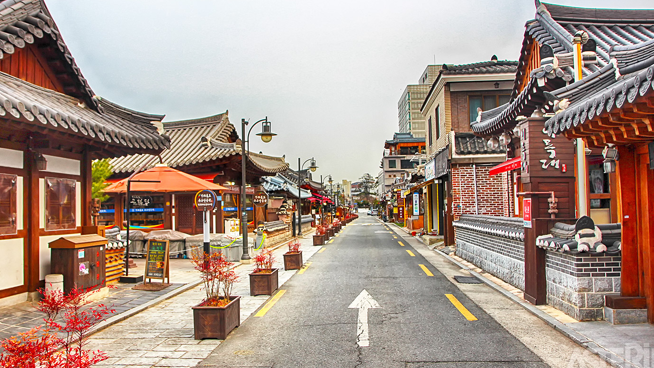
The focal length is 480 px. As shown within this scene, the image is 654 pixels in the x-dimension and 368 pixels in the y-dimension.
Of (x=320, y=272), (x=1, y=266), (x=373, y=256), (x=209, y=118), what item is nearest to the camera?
(x=1, y=266)

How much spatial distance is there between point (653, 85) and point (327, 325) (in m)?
5.66

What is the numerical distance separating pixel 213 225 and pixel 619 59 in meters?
16.9

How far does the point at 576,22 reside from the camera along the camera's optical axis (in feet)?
42.9

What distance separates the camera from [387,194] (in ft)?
234

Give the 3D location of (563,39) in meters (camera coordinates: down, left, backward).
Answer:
(-3.35, -5.47, -11.36)

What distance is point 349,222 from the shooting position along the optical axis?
74487 millimetres

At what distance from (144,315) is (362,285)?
5.46m

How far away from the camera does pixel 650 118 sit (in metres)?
5.98

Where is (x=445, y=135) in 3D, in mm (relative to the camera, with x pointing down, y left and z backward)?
(-2617, -6357, -26168)

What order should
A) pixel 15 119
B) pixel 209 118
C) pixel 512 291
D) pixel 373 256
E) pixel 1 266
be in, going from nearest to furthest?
1. pixel 15 119
2. pixel 1 266
3. pixel 512 291
4. pixel 373 256
5. pixel 209 118

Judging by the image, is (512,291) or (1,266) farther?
(512,291)

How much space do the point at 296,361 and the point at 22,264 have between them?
635 centimetres

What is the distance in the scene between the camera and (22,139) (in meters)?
9.28

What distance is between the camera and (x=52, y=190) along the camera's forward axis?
33.0 ft

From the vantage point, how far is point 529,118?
9.67 metres

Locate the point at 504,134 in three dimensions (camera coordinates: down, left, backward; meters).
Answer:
(-1.59, -5.71, -15.85)

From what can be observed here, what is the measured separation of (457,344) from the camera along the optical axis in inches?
271

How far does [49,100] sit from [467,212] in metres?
18.1

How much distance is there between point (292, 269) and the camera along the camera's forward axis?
51.7 ft

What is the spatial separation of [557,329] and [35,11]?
1107 centimetres

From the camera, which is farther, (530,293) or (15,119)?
(530,293)
